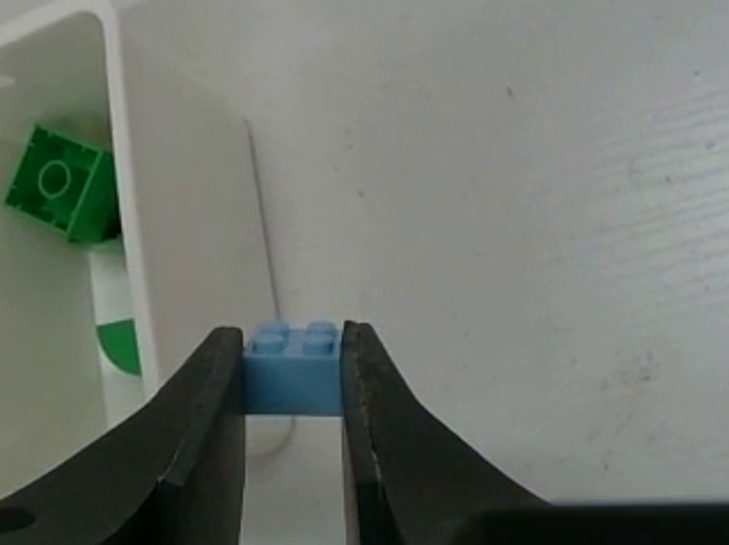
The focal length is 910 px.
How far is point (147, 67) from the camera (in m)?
0.263
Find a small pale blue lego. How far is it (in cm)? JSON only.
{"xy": [289, 365], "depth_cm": 14.0}
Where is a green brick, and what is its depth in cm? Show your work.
Position in the image: (65, 188)
Edge pixels: (56, 227), (91, 145)
Span in pixels = √((91 − 56)² + (227 − 145)²) = 89 px
Actual span ≈ 3.1 cm
Distance from the camera = focal length × actual span ÷ span in pixels = 910 × 3.1 ÷ 89 = 31.7 cm
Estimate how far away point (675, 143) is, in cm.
26.7
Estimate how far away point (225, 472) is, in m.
0.101
